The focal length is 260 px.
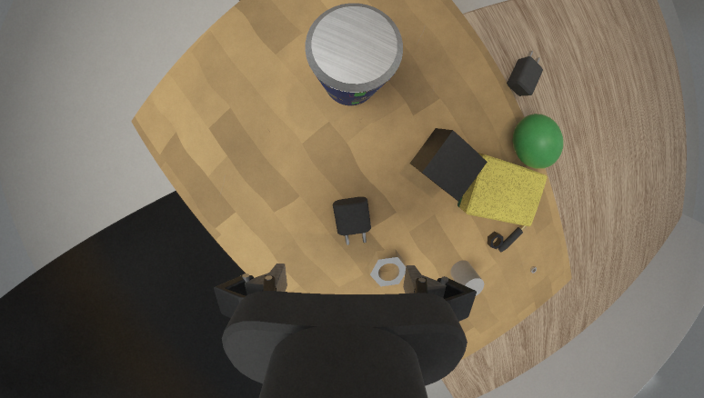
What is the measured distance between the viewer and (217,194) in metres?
0.277

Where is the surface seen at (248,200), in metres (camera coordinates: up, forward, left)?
(-0.002, 0.280, 0.118)

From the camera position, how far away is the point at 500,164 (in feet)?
0.803

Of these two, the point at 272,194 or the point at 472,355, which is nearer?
the point at 272,194

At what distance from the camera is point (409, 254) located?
30.5 cm

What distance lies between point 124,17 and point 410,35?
181.3 centimetres

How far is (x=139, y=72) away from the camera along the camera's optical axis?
37.86 inches

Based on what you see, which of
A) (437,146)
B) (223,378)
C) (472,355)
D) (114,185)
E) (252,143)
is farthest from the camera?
(114,185)

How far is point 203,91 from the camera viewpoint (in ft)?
0.789

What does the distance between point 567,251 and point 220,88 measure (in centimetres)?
54.9

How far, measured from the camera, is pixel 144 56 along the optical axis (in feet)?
3.074

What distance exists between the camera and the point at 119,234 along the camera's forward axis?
0.284 m

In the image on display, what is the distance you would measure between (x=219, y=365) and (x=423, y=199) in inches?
17.01

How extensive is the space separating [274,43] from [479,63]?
0.744ft

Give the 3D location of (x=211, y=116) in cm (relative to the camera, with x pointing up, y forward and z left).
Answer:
(9.2, 25.0, 15.8)

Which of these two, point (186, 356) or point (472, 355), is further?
point (472, 355)

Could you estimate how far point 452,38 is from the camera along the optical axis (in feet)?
0.755
